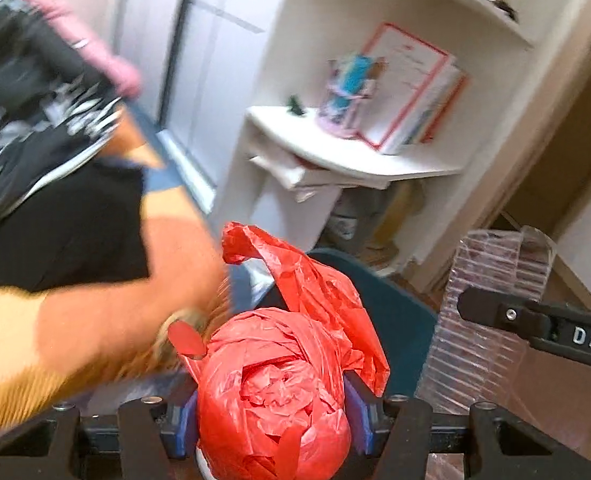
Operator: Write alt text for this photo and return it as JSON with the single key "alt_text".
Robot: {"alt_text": "A crumpled red plastic bag between black gripper jaws, with a colorful blanket and dark clothing on the left and a white corner shelf behind."}
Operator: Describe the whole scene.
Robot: A crumpled red plastic bag sits between the black jaws of a gripper in the foreground, with a dark open container behind it. On the left, black clothing lies on an orange and yellow blanket. In the background, a white corner shelf holds a cup of small items and some upright books or folders.
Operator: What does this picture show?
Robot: A gripper is at a crumpled red plastic bag in a room with a blanket-covered surface, a dark open bin and a white shelf.
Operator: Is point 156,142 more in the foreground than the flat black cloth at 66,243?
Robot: no
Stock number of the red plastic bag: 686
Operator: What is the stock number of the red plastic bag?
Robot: The red plastic bag's stock number is 686.
